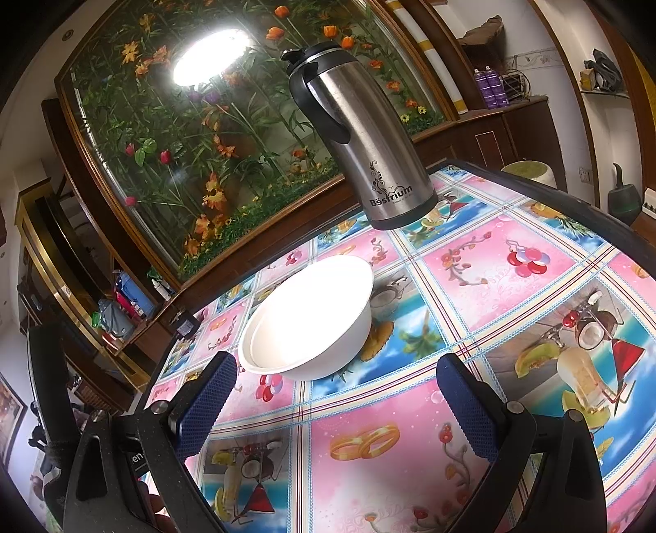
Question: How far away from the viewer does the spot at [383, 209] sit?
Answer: about 0.350m

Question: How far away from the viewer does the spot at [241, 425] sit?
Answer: about 0.217m

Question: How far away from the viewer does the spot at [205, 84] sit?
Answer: about 0.803m

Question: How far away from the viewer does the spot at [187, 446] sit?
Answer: about 0.061m

